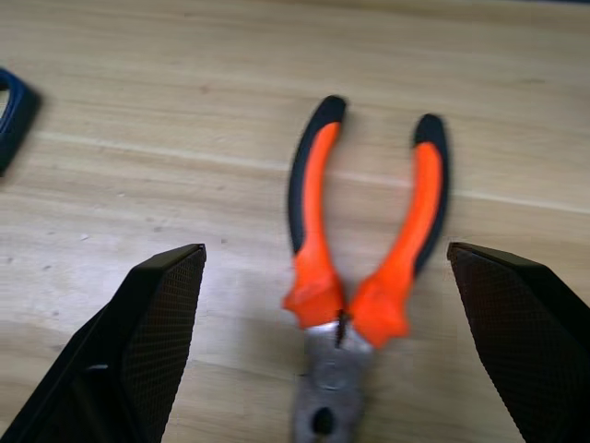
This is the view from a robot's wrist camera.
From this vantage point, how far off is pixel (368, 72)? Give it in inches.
~6.8 inches
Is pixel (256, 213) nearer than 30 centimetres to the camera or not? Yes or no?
Yes
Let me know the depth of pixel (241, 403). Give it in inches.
~5.3 inches
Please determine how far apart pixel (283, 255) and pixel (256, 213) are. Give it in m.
~0.021 metres
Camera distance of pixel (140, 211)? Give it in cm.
~15.8 centimetres
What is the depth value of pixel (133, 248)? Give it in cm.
~15.3 centimetres
